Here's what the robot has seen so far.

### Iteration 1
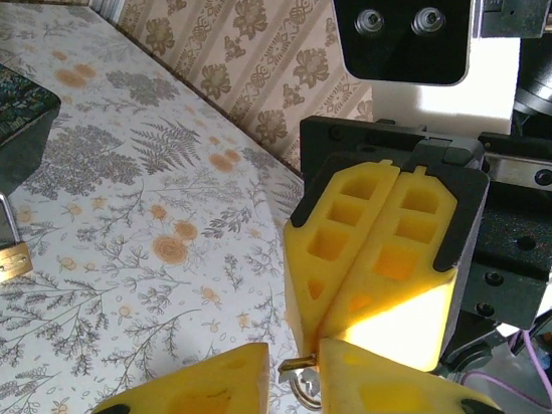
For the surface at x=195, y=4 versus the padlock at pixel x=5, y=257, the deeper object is the surface at x=195, y=4.
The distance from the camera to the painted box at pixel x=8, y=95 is 34.6 cm.

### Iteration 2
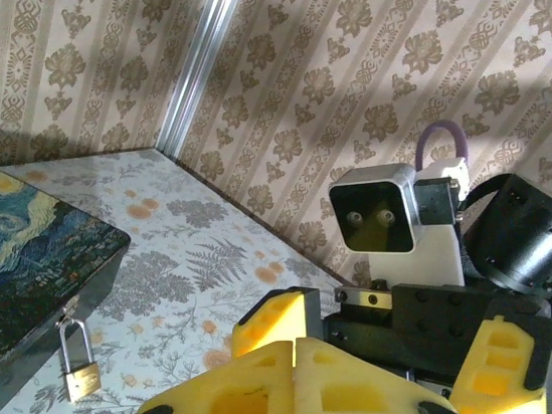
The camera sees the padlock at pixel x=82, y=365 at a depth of 39.7 cm.

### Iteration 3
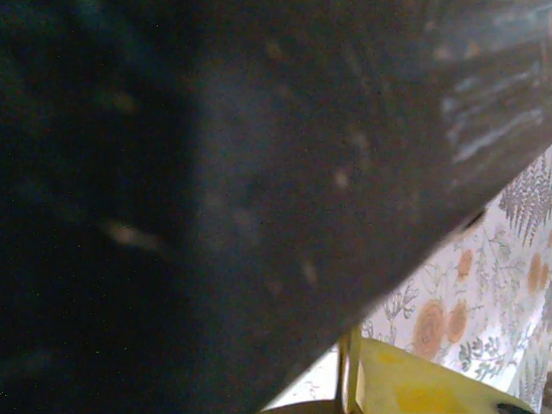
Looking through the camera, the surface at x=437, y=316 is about 22.8 cm away.

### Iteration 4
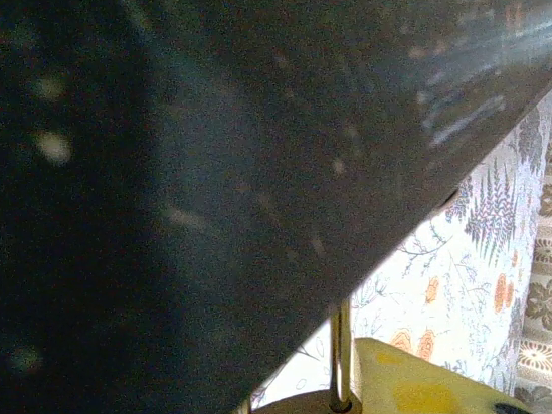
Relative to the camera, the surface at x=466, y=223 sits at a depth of 29.2 cm.

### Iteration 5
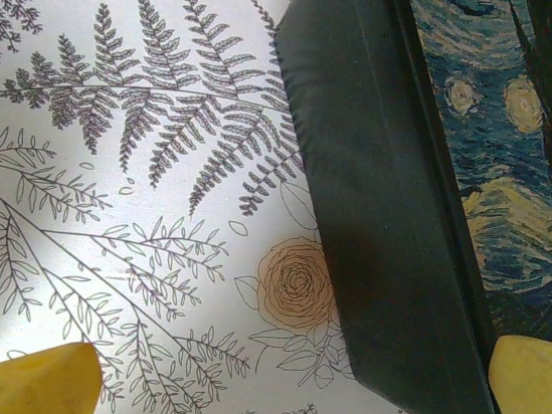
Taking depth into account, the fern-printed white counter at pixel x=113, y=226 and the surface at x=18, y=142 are 4.5 cm apart.
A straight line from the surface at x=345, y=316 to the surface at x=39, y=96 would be 15.0 cm long.
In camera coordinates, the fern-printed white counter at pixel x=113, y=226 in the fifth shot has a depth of 15.2 cm.
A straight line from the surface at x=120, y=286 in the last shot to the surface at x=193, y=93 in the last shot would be 8.3 cm long.
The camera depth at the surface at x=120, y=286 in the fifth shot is 15.0 cm.
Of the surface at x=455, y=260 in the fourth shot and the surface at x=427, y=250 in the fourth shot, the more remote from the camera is the surface at x=455, y=260 in the fourth shot.
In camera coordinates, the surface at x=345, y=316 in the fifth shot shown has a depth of 16.6 cm.
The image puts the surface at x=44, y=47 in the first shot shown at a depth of 57.6 cm.
